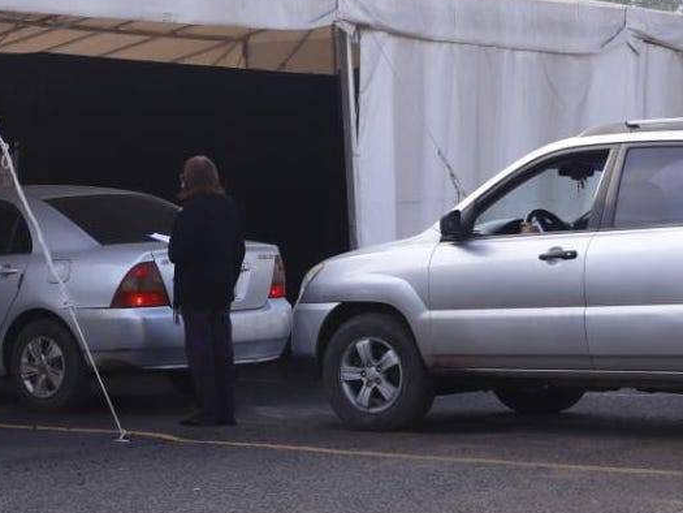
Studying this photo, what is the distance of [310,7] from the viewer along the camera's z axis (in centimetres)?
1409

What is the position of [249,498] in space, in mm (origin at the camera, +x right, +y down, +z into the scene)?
(-430, 1122, 9266)

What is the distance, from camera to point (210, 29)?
17.6m

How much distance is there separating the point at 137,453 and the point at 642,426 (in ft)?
10.0

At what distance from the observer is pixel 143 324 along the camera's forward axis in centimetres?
1253

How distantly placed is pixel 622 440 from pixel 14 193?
4.62 metres

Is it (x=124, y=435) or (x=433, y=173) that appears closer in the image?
(x=124, y=435)

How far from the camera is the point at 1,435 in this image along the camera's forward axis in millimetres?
11750

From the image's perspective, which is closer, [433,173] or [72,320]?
[72,320]

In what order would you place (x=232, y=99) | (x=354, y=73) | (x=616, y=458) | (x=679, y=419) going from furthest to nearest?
(x=232, y=99) > (x=354, y=73) > (x=679, y=419) > (x=616, y=458)

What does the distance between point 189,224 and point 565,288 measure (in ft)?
7.92

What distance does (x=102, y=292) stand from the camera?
1262 cm

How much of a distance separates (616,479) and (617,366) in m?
1.19

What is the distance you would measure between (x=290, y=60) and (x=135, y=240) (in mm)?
5690

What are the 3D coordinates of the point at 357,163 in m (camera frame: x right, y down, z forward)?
(0.12, -0.69, 14.73)

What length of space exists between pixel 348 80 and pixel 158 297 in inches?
110

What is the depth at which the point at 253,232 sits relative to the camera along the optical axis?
1772 centimetres

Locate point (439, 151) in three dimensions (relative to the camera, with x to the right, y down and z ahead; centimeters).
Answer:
(76, -82, 1561)

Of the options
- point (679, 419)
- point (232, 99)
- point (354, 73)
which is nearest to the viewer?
point (679, 419)

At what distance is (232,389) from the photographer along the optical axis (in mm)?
12147

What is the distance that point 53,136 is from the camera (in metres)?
16.3

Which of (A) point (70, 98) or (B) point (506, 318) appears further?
(A) point (70, 98)

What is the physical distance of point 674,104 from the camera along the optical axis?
1805 centimetres
